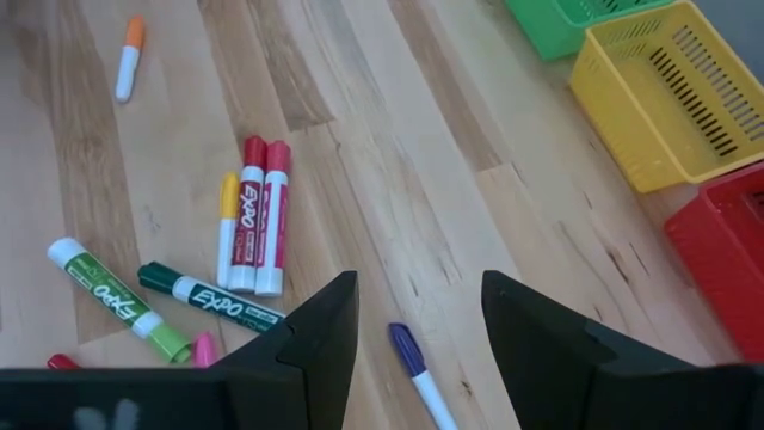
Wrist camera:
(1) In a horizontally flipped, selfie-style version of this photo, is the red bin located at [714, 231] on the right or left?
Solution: Left
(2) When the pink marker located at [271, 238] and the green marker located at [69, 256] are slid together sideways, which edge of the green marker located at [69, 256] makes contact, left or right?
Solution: Right
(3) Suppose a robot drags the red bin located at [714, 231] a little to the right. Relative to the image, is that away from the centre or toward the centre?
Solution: Away from the centre
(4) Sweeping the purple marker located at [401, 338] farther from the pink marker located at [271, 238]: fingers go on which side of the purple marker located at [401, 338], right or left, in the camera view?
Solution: Left
